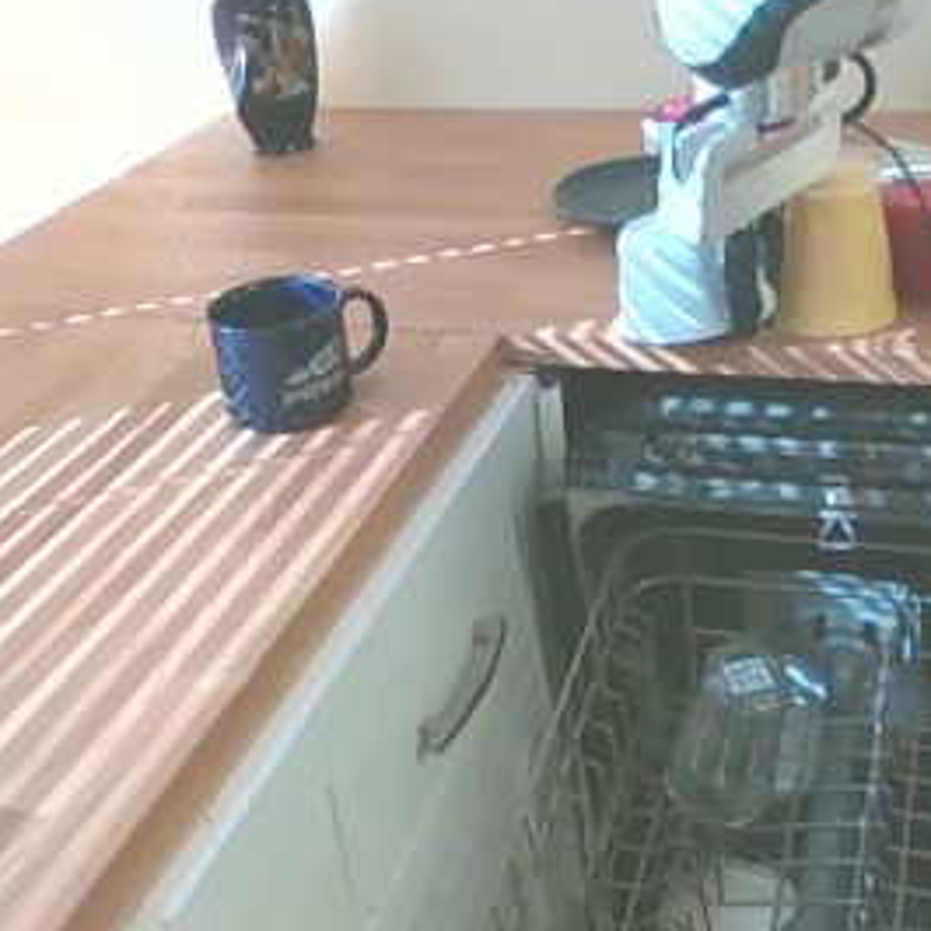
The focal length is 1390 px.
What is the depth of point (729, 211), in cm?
97.1
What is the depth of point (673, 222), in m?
0.954
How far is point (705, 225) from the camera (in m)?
0.949
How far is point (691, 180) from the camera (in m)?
0.936
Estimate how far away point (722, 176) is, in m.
0.957
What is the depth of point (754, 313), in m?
1.055
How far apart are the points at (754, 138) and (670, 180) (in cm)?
7.6
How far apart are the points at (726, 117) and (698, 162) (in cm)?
5.3
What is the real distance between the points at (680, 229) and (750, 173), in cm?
7.3
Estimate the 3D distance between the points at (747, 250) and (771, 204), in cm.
3.9
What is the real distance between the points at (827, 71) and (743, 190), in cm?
11.3
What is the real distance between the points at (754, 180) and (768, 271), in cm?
9.1
